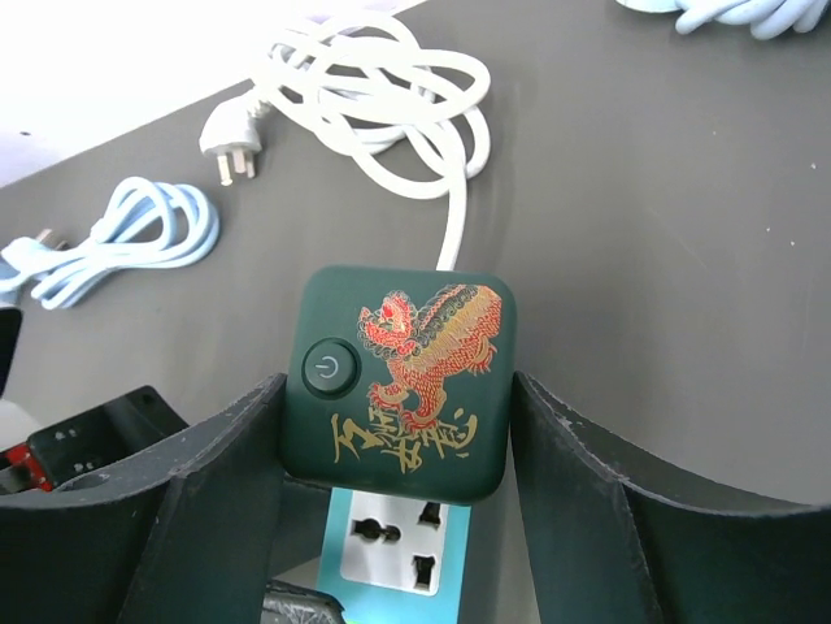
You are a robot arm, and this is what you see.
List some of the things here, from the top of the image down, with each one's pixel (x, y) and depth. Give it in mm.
coiled white power cord: [362, 83]; 249 mm
coiled light blue cable: [188, 220]; 308 mm

